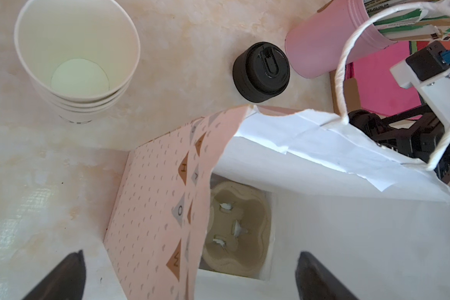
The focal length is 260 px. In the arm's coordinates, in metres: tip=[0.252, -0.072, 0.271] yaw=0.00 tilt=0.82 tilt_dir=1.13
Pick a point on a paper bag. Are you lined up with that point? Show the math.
Paper bag: at (284, 152)
Where the gripper would land if lowered vertically: (186, 260)
Error right in the picture ≈ 0.077 m
Error up in the picture ≈ 0.045 m
Picture right, in the arm's axes = (cos(yaw), sin(yaw)) = (cos(0.00), sin(0.00)) = (1.000, 0.000)
Picture up, in the arm's axes = (-sin(yaw), cos(yaw)) = (0.000, 1.000)
Move = error right * picture right + error up * picture up = 0.077 * (1.000, 0.000) + 0.045 * (0.000, 1.000) = (0.077, 0.045) m
Goal = tip + move = (0.252, -0.072) + (0.077, 0.045) = (0.329, -0.027) m
Distance to move = sqrt(0.077^2 + 0.045^2) = 0.089 m
Lined up (within 0.02 m)? 0.089 >= 0.02, so no
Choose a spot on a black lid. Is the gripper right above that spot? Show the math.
Black lid: at (261, 70)
Where the gripper would land if lowered vertically: (186, 260)
Error right in the picture ≈ 0.209 m
Error up in the picture ≈ 0.189 m
Picture right, in the arm's axes = (cos(yaw), sin(yaw)) = (cos(0.00), sin(0.00)) = (1.000, 0.000)
Picture up, in the arm's axes = (-sin(yaw), cos(yaw)) = (0.000, 1.000)
Move = error right * picture right + error up * picture up = 0.209 * (1.000, 0.000) + 0.189 * (0.000, 1.000) = (0.209, 0.189) m
Goal = tip + move = (0.252, -0.072) + (0.209, 0.189) = (0.461, 0.117) m
Distance to move = sqrt(0.209^2 + 0.189^2) = 0.282 m
Lined up (within 0.02 m)? 0.282 >= 0.02, so no
